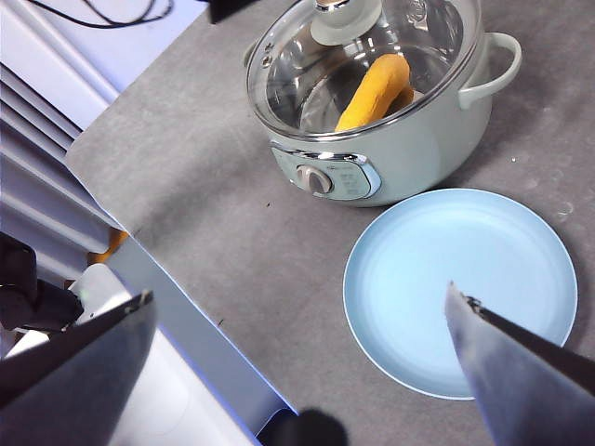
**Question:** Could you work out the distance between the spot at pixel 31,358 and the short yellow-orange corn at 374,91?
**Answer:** Approximately 42.5 centimetres.

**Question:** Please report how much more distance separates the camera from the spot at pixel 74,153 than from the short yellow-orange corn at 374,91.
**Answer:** Approximately 33.0 centimetres.

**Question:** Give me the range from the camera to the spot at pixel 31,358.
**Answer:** Approximately 8.6 centimetres.

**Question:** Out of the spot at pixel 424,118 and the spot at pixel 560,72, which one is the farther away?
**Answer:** The spot at pixel 560,72.

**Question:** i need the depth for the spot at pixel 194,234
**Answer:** Approximately 56.8 centimetres.

